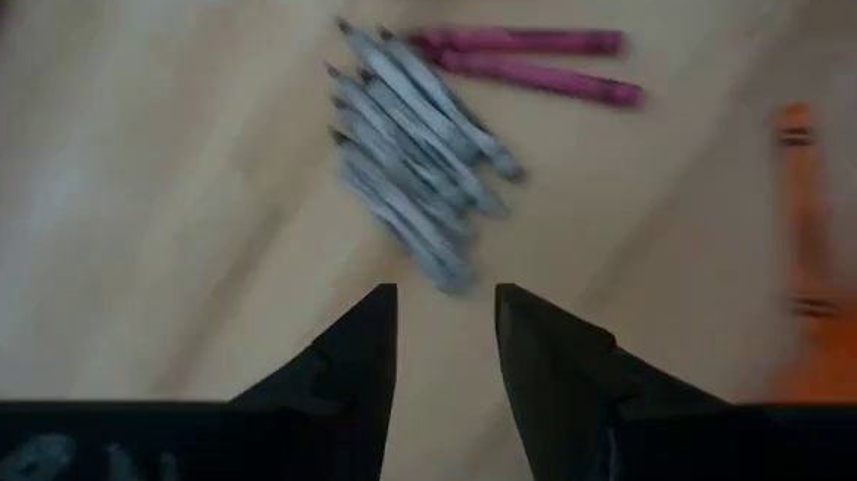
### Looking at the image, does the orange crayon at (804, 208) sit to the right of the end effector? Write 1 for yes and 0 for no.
1

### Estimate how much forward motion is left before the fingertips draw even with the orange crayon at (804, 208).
7.2cm.

